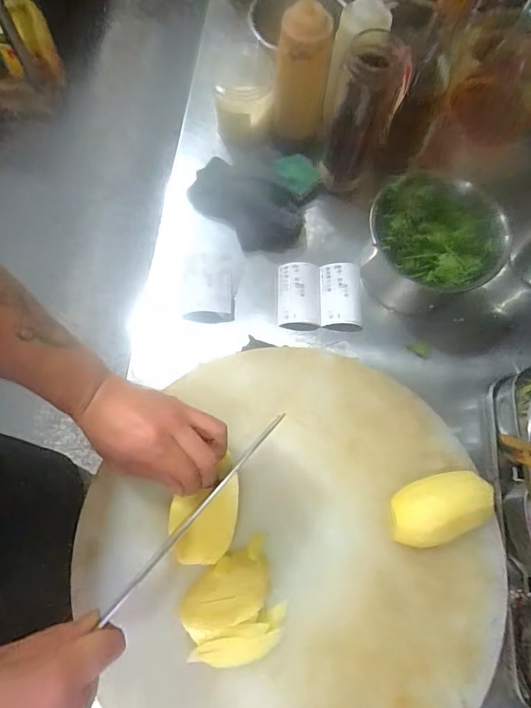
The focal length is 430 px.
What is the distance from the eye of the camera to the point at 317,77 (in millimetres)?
501

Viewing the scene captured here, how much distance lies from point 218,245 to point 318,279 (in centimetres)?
13.6

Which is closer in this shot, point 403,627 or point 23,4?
point 403,627

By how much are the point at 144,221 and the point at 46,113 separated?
68.1cm

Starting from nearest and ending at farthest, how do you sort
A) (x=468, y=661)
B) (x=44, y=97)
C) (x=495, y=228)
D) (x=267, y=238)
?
(x=468, y=661), (x=495, y=228), (x=267, y=238), (x=44, y=97)

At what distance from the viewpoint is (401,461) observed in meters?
0.441

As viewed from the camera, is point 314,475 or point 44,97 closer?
point 314,475

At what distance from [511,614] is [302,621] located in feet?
0.678

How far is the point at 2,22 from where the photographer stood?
5.091 ft

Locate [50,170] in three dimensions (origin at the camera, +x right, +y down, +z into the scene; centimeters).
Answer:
(-77.6, -66.1, 156.1)

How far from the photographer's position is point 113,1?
2.061m

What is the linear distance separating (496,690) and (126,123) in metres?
2.061

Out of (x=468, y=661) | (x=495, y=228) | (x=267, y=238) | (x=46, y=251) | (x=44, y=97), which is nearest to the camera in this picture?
(x=468, y=661)

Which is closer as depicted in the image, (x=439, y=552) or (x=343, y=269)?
(x=439, y=552)

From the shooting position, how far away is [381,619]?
40.5 centimetres

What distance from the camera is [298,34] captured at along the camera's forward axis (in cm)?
46.4

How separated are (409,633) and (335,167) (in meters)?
0.531

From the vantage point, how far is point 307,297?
0.524 metres

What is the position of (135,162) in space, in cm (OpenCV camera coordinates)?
(-49.9, -73.3, 165.6)

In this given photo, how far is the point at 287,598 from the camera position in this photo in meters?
0.408

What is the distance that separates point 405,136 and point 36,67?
1756 millimetres

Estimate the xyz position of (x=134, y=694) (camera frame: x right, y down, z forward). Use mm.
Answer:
(-113, 292, 371)

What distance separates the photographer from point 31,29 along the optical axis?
1615mm
